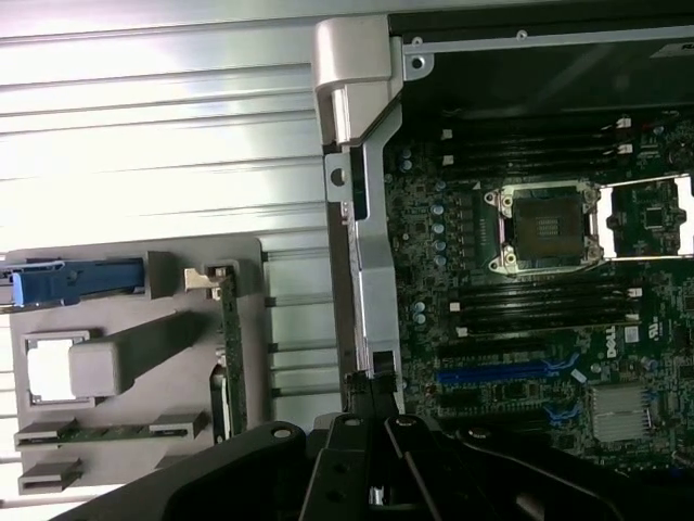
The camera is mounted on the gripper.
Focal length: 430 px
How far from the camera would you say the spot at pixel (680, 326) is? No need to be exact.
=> 356 mm
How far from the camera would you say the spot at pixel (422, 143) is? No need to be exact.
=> 346 mm
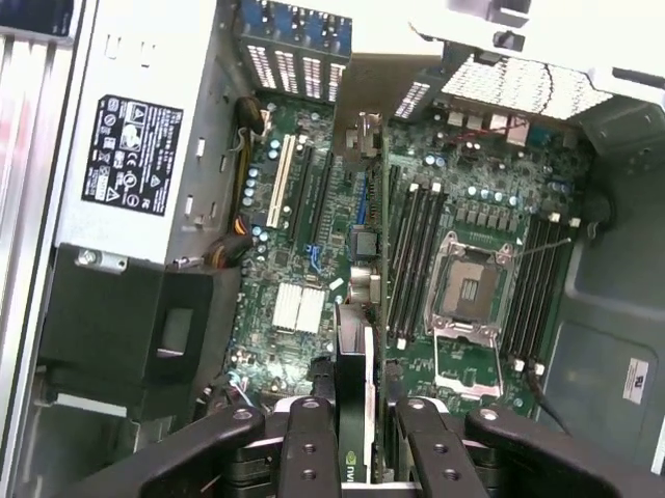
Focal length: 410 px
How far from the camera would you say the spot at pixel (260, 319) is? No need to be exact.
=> 391 mm
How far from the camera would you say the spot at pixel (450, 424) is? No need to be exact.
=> 104 mm
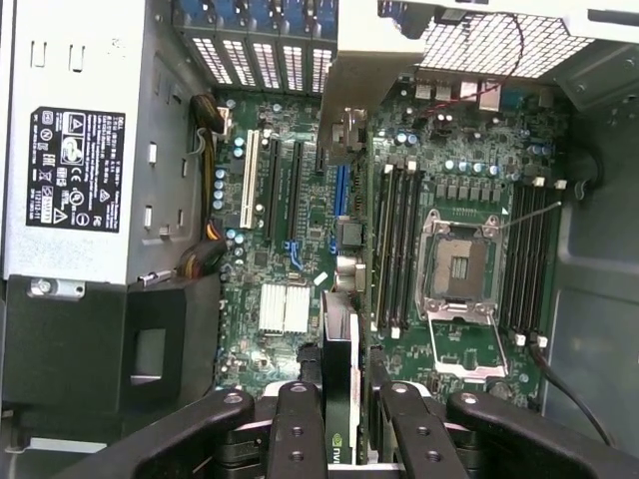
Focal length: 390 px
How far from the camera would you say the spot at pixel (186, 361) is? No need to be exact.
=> 257 mm
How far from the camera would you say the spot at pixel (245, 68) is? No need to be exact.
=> 302 mm
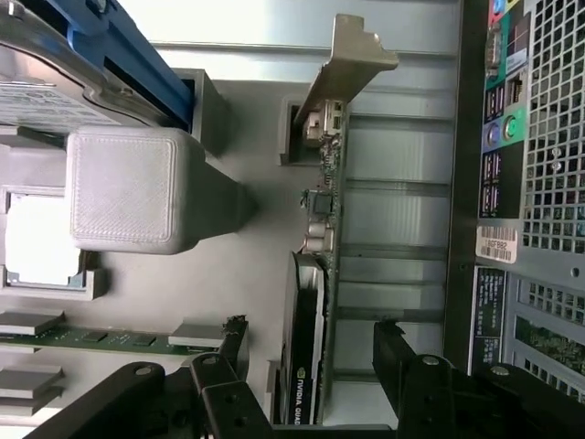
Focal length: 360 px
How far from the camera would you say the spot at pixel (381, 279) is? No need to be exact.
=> 224 mm
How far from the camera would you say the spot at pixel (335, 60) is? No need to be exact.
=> 100 mm
